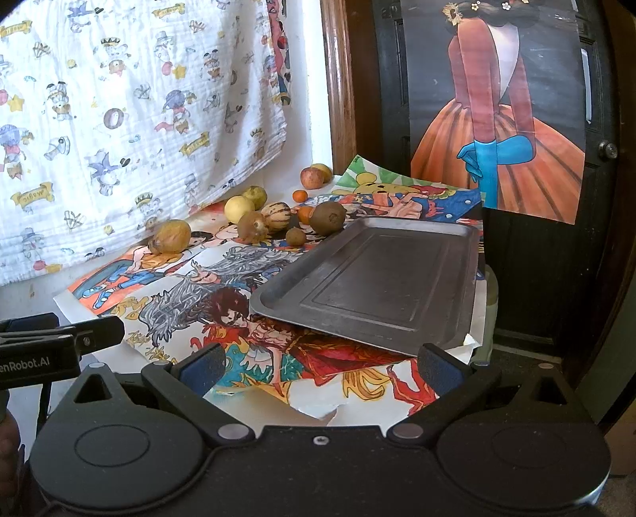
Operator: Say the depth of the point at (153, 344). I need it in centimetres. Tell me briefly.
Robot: Approximately 22.3 cm.
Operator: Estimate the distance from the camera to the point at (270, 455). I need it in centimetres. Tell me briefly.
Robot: Looks like 4.9 cm.
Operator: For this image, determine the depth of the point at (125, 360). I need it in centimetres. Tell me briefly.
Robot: Depth: 22.0 cm.
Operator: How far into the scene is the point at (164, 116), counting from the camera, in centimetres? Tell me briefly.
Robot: About 40.4 cm.
